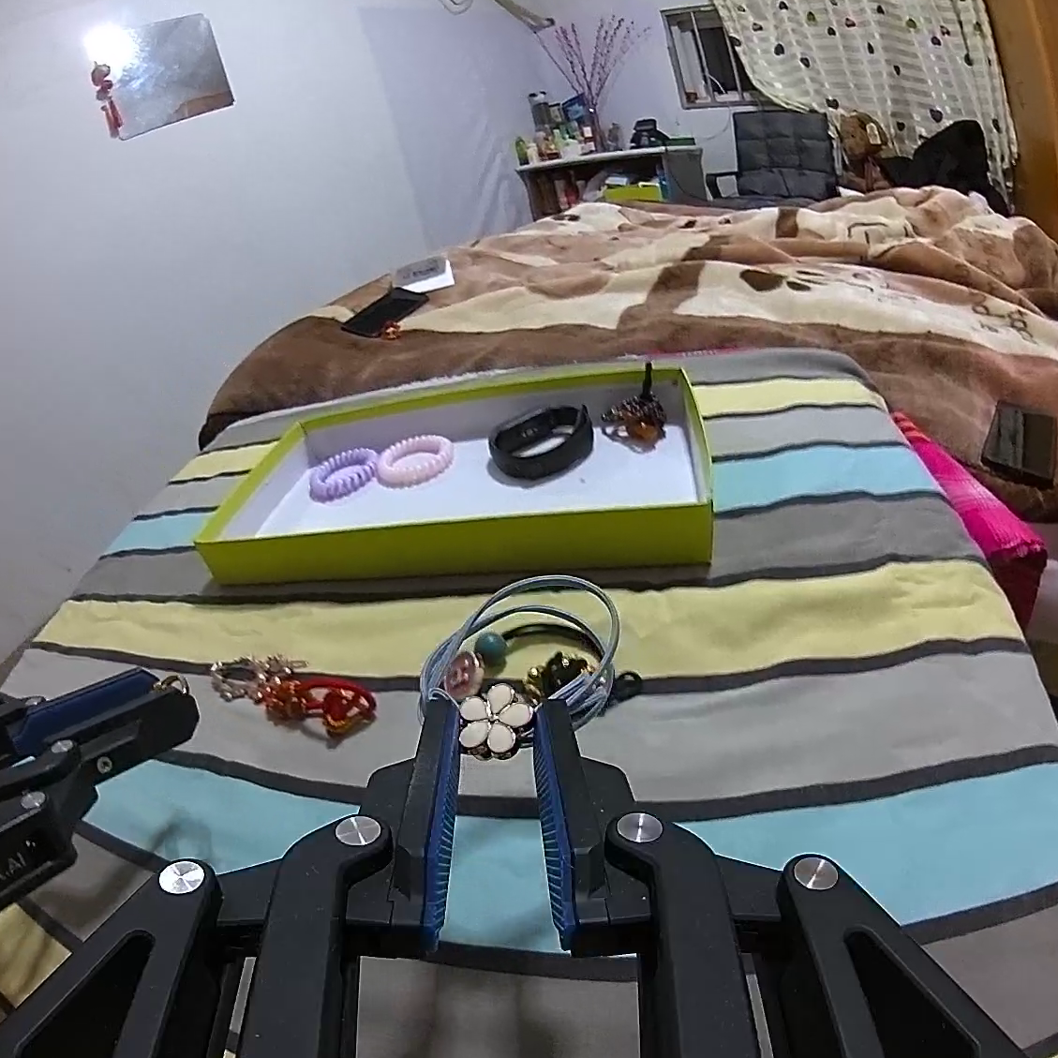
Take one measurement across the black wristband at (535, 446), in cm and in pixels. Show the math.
Real size ≈ 6.0 cm
Edge pixels: (493, 461), (592, 428)
Size in pixels = √((592 - 493)² + (461 - 428)²) = 104 px
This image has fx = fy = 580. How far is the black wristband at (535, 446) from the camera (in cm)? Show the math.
Depth = focal length × real size / size in pixels = 580 × 6.0 / 104 = 33.5 cm
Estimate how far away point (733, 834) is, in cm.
15.0
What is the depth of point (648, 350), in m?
0.607
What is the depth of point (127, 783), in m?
0.216
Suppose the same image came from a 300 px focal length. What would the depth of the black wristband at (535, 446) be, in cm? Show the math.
Depth = focal length × real size / size in pixels = 300 × 6.0 / 104 = 17.3 cm
